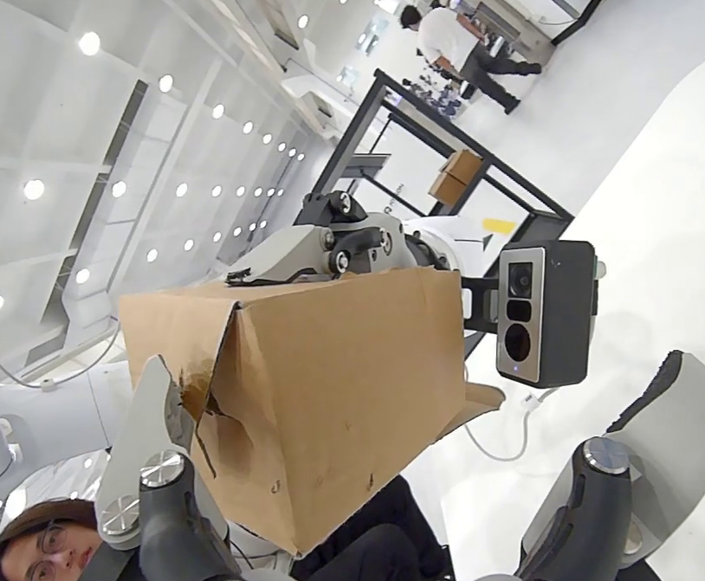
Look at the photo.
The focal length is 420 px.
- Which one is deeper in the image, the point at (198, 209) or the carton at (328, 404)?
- the point at (198, 209)
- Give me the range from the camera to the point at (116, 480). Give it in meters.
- 0.088 m
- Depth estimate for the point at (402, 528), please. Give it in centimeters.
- 88.4 cm
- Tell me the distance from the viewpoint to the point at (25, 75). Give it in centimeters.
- 331.6 cm
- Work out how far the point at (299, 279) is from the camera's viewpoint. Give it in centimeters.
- 17.7 cm
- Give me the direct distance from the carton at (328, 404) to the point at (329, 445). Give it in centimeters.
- 1.3 cm
